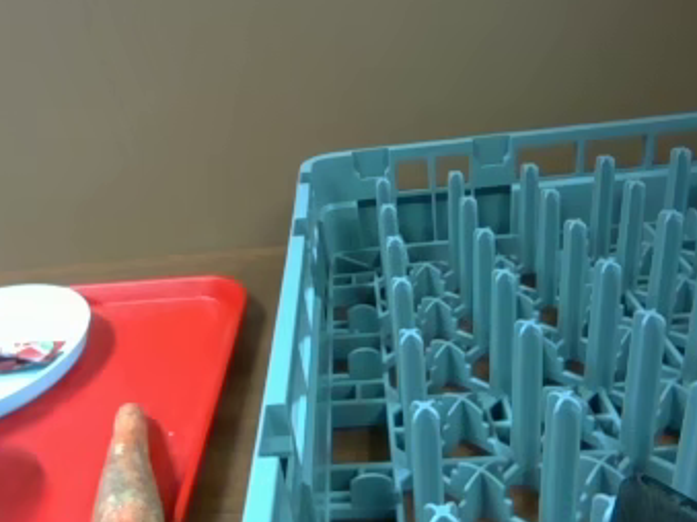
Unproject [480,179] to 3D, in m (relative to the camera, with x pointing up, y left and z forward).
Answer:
(0.066, -0.106, 0.554)

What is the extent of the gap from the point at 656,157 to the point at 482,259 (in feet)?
0.783

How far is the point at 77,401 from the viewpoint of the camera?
43.6cm

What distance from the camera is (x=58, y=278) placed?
2.062 feet

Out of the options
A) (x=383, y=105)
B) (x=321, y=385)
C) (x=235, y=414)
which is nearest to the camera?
(x=321, y=385)

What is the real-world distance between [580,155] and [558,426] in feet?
1.109

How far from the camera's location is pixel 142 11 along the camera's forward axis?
0.552 m

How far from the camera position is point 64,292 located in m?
0.533

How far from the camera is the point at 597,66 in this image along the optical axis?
577 millimetres

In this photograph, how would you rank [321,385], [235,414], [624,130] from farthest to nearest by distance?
[624,130], [235,414], [321,385]

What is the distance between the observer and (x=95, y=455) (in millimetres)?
386

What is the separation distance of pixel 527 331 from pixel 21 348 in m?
0.370

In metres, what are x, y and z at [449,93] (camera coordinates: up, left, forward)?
(0.145, -0.086, 0.586)

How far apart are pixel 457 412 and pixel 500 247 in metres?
0.230

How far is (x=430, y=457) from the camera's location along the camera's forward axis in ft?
0.868

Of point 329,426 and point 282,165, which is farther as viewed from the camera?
point 282,165

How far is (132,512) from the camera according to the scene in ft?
0.982

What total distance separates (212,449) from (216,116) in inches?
12.51

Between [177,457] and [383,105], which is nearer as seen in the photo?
[177,457]

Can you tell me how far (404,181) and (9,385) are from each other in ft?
1.123

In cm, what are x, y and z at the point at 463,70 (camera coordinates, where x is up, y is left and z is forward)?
(16.2, -9.7, 57.8)

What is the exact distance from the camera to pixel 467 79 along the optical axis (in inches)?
22.87

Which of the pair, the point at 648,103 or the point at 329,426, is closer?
the point at 329,426
